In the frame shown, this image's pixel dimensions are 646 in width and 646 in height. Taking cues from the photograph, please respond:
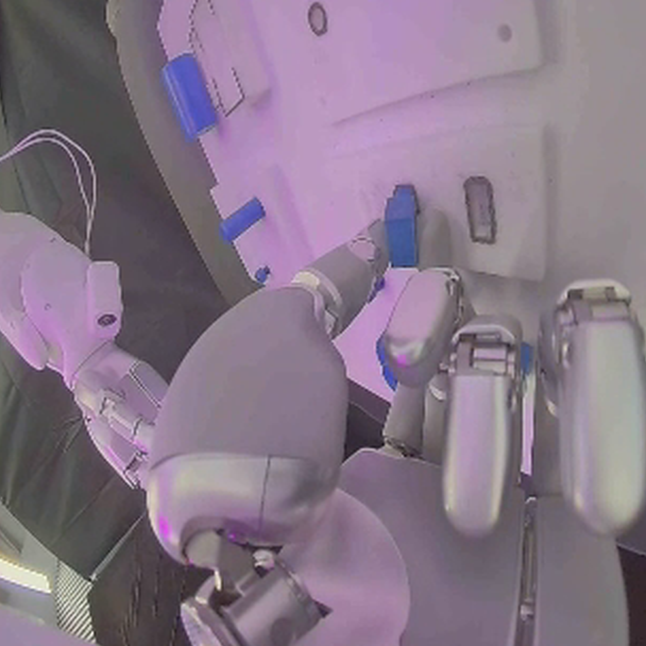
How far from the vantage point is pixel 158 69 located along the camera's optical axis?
0.310 meters

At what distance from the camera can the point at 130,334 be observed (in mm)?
979

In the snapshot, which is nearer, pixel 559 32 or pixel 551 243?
pixel 559 32

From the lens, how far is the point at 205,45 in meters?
0.160

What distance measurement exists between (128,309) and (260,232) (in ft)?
3.163

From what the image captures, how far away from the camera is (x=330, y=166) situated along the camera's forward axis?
0.524 ft

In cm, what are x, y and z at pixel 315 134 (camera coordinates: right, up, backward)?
(-0.6, 8.7, -15.4)

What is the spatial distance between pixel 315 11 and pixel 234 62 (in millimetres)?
69

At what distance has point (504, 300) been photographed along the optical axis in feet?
0.395

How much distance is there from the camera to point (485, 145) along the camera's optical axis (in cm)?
8.2

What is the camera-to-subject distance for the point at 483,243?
0.347 feet

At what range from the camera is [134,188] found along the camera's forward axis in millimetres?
877

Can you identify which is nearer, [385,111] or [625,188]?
[625,188]

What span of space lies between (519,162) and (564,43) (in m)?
0.036

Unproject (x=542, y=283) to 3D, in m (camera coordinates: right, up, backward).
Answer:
(0.093, 0.012, -0.099)

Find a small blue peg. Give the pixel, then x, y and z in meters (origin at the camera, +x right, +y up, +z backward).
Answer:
(402, 224), at (0.031, 0.031, -0.107)

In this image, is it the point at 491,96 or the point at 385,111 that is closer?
the point at 491,96
